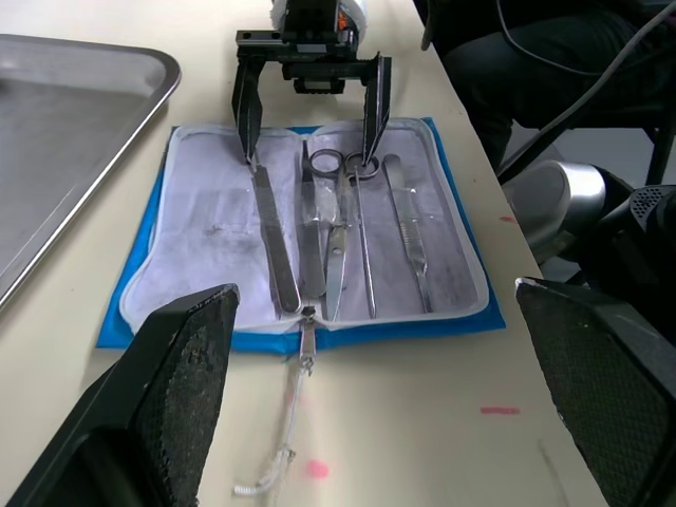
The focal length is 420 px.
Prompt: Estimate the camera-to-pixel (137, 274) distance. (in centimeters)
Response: 20.5 centimetres

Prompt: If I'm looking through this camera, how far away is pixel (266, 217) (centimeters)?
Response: 22.9 centimetres

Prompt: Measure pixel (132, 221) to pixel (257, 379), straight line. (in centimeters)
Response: 12.4 centimetres

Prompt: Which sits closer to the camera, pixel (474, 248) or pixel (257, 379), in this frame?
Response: pixel (257, 379)

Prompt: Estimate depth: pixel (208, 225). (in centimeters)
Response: 22.7 centimetres

